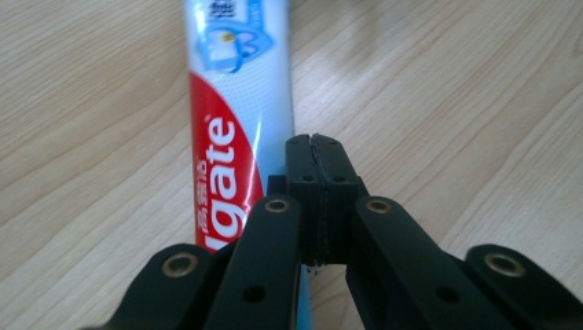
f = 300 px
**Which object, the point at (398, 282) or the point at (103, 169), has more distance to the camera?**
The point at (103, 169), it's more distant.

**From the camera's point of view, how much farther is the point at (426, 145) than the point at (365, 201)? No need to be exact.**
Around 0.07 m deeper.

**checking depth order, the point at (187, 146) or the point at (256, 226) nearer the camera?**
Should be the point at (256, 226).

**dist the point at (127, 145) to the point at (365, 201)? No need to be exact.**
0.11 m

**Distance between the point at (398, 282) and the point at (426, 145) please
No need to be exact.**
Close to 0.11 m.

**Camera-to-point at (127, 145) range? No need to be exact.**
Approximately 0.13 m.

